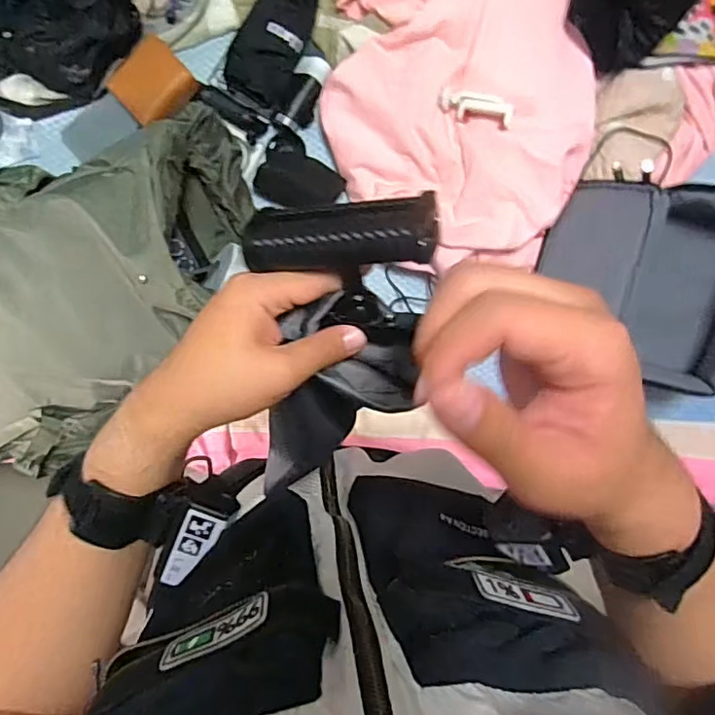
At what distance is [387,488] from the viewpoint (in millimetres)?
387

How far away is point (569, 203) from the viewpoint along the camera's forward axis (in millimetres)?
804

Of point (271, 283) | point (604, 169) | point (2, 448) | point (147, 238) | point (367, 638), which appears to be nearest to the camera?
point (367, 638)

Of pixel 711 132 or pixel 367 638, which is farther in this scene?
pixel 711 132

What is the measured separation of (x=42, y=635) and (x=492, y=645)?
0.251 m

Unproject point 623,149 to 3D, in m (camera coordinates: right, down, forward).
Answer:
(0.374, -0.295, 0.799)

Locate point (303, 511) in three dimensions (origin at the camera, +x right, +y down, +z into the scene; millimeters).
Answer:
(-38, 106, 391)

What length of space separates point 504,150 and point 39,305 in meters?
0.643

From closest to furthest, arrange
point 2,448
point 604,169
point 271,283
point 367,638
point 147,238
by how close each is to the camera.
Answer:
1. point 367,638
2. point 271,283
3. point 147,238
4. point 2,448
5. point 604,169

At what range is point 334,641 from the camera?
276 millimetres

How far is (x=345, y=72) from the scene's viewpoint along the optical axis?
0.786m

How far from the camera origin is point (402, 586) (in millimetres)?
299

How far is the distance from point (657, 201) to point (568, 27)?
10.37 inches

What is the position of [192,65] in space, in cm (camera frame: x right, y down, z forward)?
(-25.0, -44.1, 83.4)

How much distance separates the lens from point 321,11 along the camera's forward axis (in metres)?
0.811

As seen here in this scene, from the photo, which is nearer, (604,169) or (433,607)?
(433,607)

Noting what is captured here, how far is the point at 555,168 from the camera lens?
0.790 m

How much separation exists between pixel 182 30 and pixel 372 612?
85.2 cm

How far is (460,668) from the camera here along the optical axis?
0.257 meters

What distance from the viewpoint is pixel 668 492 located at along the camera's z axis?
0.823 ft

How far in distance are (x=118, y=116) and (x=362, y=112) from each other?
361mm

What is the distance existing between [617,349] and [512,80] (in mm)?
706

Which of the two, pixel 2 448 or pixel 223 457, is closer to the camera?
pixel 2 448
